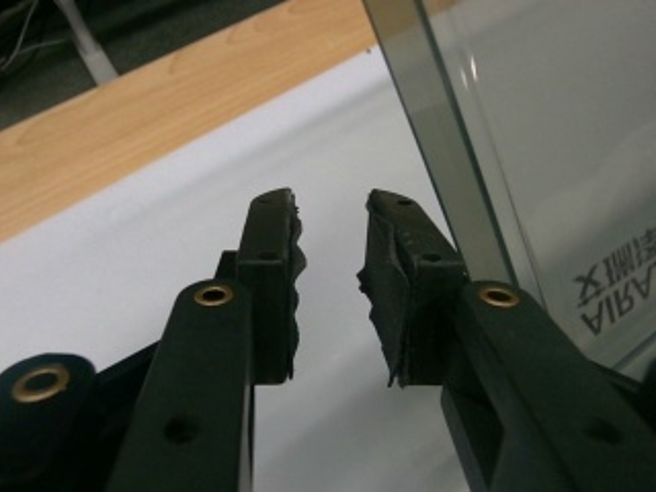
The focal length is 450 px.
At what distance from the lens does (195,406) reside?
53 millimetres

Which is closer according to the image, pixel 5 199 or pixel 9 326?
pixel 9 326

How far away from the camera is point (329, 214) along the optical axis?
0.174m

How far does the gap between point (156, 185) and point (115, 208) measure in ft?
0.062

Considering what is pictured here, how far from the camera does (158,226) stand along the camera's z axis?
17.3 centimetres

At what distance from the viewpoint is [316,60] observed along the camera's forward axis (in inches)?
10.18

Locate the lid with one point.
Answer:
(585, 132)

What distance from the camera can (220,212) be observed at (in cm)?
17.6

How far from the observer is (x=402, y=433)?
0.429 ft

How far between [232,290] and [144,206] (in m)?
0.121

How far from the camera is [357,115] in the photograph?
7.99 inches

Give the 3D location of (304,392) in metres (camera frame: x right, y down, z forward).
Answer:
(-0.007, 0.045, 0.137)

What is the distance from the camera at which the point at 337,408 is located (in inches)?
5.31

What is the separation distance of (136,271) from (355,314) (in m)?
0.083

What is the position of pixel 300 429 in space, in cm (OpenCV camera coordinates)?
(-0.8, 5.5, 13.2)

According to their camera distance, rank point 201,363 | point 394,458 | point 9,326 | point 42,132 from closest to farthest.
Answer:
1. point 201,363
2. point 394,458
3. point 9,326
4. point 42,132

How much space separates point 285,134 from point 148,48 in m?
1.387

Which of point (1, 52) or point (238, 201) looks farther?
point (1, 52)
